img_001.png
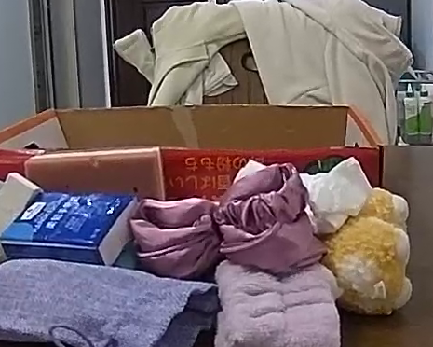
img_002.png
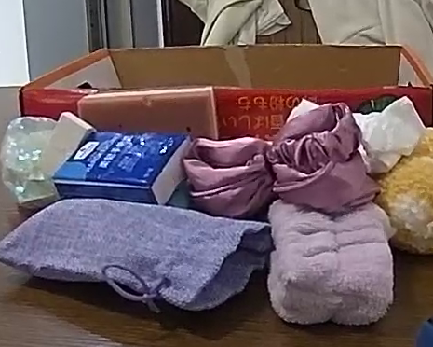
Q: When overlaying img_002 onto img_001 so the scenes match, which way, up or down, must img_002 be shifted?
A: down
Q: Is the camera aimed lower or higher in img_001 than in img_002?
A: higher
